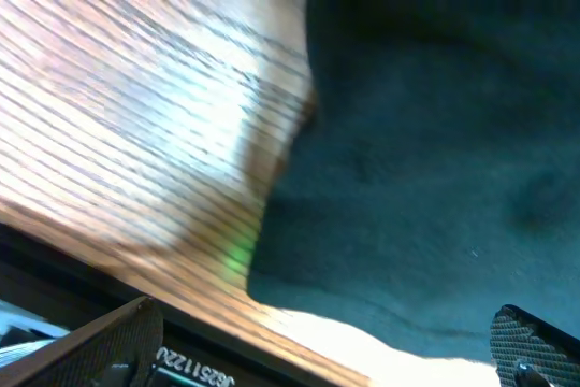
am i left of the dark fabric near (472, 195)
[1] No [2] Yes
2
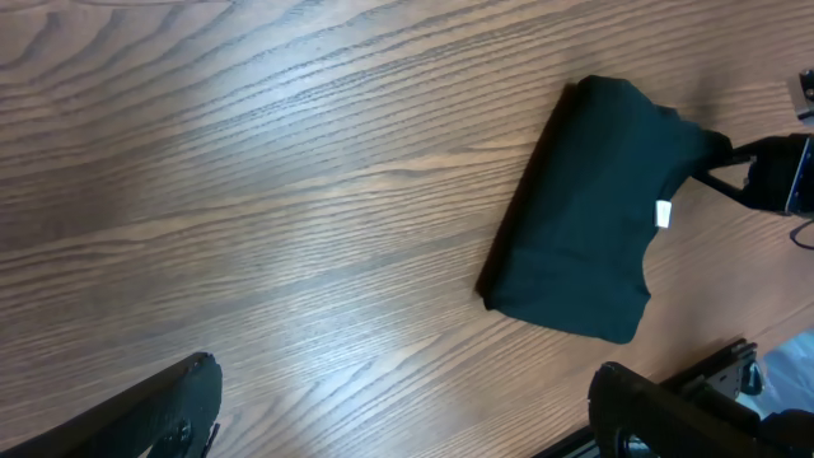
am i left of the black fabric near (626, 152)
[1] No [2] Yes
2
